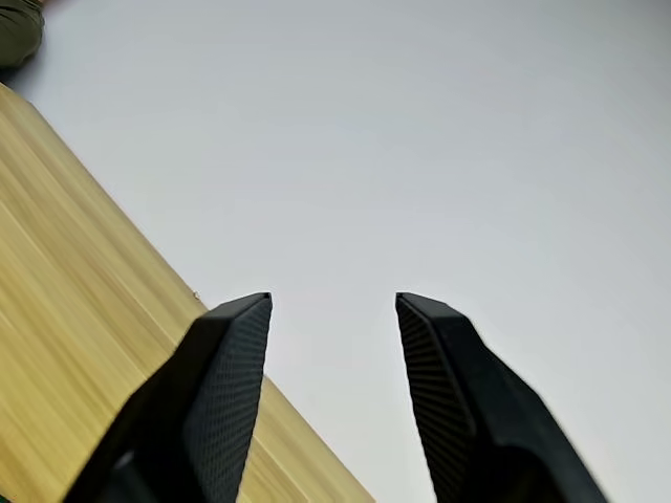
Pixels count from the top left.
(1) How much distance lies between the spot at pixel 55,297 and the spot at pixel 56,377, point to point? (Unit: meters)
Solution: Roughly 0.13 meters
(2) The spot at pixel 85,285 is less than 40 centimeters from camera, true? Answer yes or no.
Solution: No
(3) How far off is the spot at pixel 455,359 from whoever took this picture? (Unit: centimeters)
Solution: Roughly 6 centimeters
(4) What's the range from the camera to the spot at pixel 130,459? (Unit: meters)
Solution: Roughly 0.05 meters
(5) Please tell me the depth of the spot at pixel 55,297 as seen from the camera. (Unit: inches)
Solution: Roughly 16 inches
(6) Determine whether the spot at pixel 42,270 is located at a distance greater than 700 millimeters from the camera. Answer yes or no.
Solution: No
